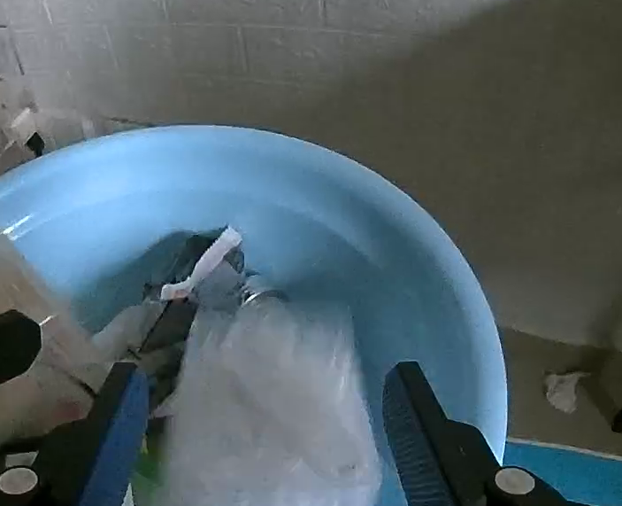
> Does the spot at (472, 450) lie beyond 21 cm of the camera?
nope
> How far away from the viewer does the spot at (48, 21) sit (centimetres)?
Roughly 64.9 cm from the viewpoint.
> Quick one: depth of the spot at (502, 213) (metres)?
It's about 0.664 m away.
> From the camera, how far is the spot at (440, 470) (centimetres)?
It's about 8.3 cm away.
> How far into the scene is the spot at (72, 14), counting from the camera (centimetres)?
About 62.9 cm.
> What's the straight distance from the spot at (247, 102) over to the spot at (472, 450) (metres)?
About 0.627 m, straight-line.
